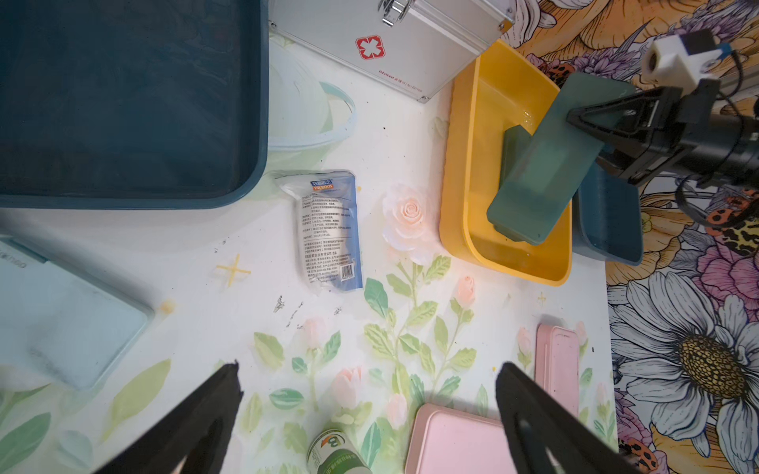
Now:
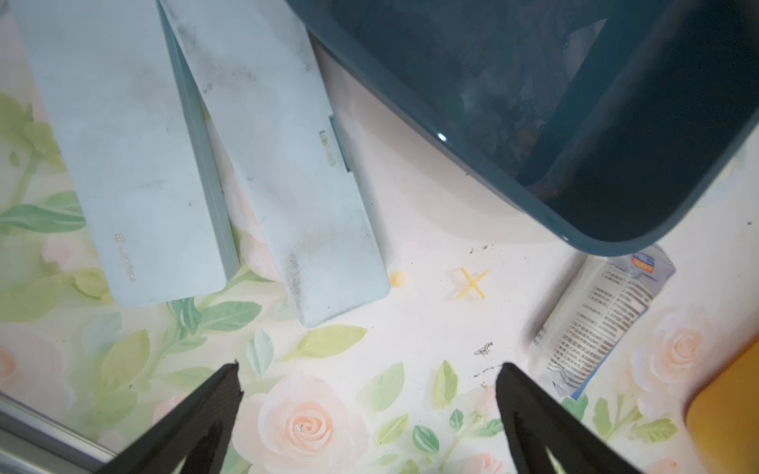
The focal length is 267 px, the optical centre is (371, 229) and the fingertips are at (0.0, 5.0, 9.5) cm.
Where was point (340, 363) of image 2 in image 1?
[164, 401]
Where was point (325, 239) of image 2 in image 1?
[54, 318]
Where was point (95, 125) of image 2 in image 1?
out of view
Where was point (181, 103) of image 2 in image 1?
out of view
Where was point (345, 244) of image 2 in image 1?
[77, 309]
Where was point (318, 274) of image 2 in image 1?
[66, 346]
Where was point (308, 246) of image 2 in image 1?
[42, 334]
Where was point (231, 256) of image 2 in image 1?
out of view
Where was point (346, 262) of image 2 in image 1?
[90, 322]
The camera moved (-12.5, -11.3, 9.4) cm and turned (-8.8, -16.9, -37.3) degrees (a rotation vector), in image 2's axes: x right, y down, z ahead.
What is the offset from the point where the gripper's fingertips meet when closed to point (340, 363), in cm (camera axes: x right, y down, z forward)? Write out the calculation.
Same point in image 1: (164, 401)
Lens distortion: small
Without the rotation = (164, 401) rotated by (8.8, 16.9, 37.3) degrees = (237, 225)
Shift in y = 225 - 363 = -138 px
Pixels from centre = 225 - 229 = -4 px
Depth = (focal length * move down - pixels from centre * move ahead) / shift = (267 * (-11.3) - (-4) * 9.4) / (-138) = (-3017.1 - (-37.6)) / (-138) = -2979.5 / (-138) = 21.6 cm
Right of the camera ~ -2.5 cm
Down from the camera ~ 10.2 cm
Offset = (right, down, depth) - fingertips = (-2.5, 10.2, 21.6) - (0.0, 5.0, 9.5) = (-2.5, 5.2, 12.1) cm
Would the fingertips close on that exact spot? no
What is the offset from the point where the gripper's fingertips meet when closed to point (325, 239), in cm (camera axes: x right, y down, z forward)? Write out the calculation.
Same point in image 1: (54, 318)
Lens distortion: small
Without the rotation = (54, 318) rotated by (8.8, 16.9, 37.3) degrees = (211, 122)
Shift in y = 122 - 239 = -117 px
Pixels from centre = 122 - 229 = -107 px
Depth = (focal length * move down - pixels from centre * move ahead) / shift = (267 * (-11.3) - (-107) * 9.4) / (-117) = (-3017.1 - (-1005.8)) / (-117) = -2011.3 / (-117) = 17.2 cm
Right of the camera = (x - centre x) * depth / focal length = (325 - 371) * 17.2 / 267 = -3.0 cm
Down from the camera = (y - centre y) * depth / focal length = (239 - 229) * 17.2 / 267 = 0.6 cm
Offset = (right, down, depth) - fingertips = (-3.0, 0.6, 17.2) - (0.0, 5.0, 9.5) = (-3.0, -4.4, 7.7) cm
Would the fingertips close on that exact spot? no
